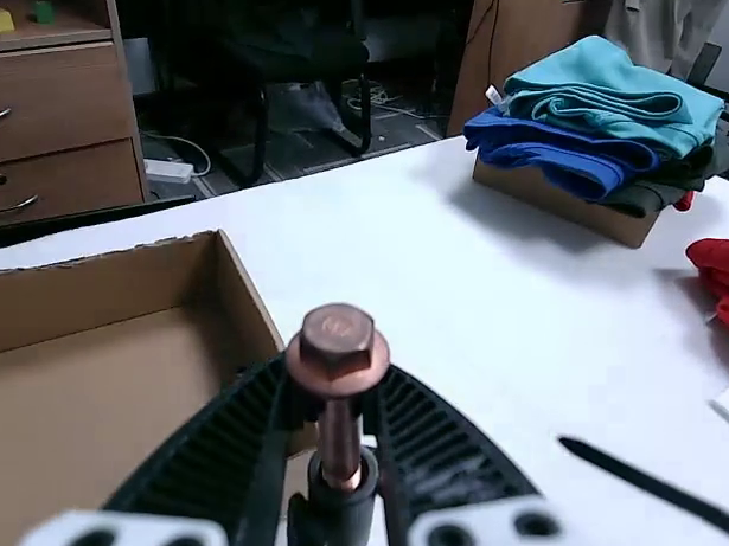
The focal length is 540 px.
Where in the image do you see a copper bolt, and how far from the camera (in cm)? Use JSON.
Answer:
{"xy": [338, 344], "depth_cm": 11.0}

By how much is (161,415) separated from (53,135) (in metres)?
0.740

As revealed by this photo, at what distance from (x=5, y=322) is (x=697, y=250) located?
418 mm

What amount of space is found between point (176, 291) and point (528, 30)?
1322 mm

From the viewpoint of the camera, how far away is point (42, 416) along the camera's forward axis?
249 mm

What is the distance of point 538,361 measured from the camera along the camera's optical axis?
1.040 feet

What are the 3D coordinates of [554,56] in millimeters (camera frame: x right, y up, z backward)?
(165, 189, -473)

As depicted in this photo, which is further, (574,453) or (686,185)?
(686,185)

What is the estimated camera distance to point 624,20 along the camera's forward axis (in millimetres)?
1417

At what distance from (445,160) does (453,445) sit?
0.397 metres

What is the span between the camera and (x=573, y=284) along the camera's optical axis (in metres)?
0.370

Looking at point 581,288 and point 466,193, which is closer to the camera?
point 581,288

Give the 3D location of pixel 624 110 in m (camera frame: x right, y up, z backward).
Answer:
(0.182, 0.114, -0.382)

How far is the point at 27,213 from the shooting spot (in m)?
0.878

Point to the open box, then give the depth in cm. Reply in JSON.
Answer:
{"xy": [113, 284], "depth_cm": 27.7}

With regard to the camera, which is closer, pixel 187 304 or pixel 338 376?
pixel 338 376

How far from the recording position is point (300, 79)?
1.261m

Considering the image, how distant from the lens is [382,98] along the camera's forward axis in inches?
70.08

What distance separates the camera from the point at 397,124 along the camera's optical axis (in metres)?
1.676
